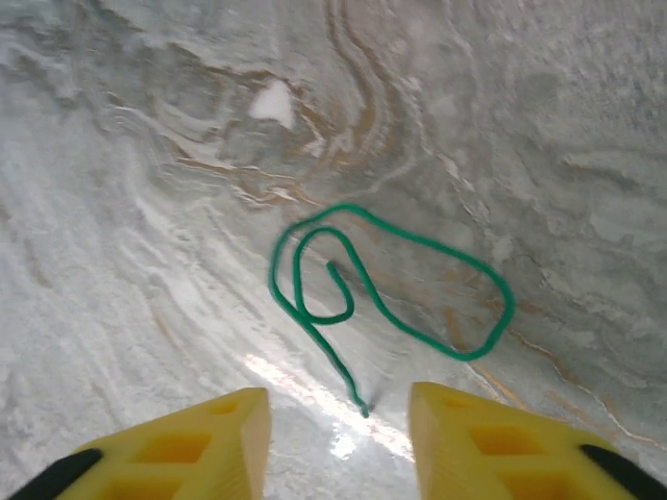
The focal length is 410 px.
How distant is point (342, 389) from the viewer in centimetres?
15.4

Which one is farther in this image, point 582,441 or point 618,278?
point 618,278

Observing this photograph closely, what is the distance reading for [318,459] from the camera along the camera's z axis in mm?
157

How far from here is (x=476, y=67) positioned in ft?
0.445

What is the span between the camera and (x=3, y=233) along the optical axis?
23.7cm

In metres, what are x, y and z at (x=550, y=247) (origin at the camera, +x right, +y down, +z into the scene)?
(0.068, -0.001, 0.127)

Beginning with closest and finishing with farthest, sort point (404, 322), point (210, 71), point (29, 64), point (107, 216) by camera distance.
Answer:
1. point (404, 322)
2. point (210, 71)
3. point (107, 216)
4. point (29, 64)

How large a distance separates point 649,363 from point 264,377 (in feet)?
0.433

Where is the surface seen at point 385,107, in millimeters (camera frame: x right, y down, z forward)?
(18, -52, 148)

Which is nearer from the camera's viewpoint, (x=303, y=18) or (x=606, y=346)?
(x=606, y=346)

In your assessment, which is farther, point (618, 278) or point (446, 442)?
point (618, 278)

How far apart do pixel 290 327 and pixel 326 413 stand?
1.40 inches

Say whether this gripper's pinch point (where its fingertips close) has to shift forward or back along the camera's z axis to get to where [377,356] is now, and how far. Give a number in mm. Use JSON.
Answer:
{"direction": "forward", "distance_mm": 55}

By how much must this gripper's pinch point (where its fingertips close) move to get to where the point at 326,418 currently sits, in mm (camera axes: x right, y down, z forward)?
(-4, 29, 63)

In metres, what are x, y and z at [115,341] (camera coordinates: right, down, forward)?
(-0.109, 0.045, 0.201)

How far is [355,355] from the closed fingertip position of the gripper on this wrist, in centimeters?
5.9

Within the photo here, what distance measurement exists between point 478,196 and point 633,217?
1.73 inches

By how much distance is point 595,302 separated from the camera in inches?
4.80

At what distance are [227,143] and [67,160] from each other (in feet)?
0.345

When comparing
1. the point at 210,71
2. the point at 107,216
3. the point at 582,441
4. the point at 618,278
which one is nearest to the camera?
the point at 582,441

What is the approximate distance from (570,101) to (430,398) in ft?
0.337

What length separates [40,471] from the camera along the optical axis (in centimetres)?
22.3

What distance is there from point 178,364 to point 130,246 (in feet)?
0.203

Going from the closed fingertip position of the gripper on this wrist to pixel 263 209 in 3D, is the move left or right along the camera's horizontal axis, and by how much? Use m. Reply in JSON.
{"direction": "left", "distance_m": 0.031}

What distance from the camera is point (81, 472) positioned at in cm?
6.0

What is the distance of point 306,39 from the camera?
0.526 feet

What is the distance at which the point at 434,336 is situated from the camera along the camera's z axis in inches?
5.54
